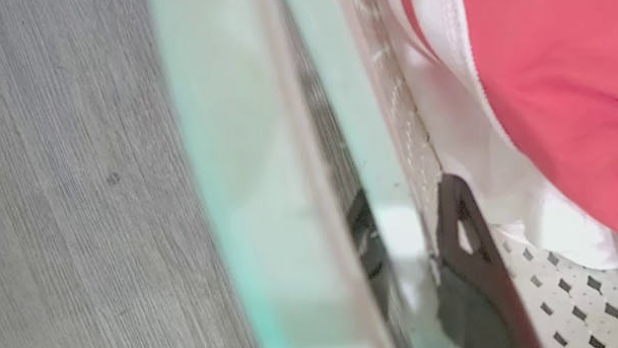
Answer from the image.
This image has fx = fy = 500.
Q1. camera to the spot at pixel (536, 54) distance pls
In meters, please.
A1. 0.120 m

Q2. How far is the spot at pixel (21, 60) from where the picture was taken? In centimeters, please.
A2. 43.8 cm

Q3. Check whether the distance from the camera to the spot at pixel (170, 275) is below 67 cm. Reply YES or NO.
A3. YES

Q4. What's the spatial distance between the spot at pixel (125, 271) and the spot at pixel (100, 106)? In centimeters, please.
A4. 13.4 cm

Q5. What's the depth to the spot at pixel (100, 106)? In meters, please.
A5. 0.430 m

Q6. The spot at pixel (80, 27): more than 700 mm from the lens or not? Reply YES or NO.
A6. NO

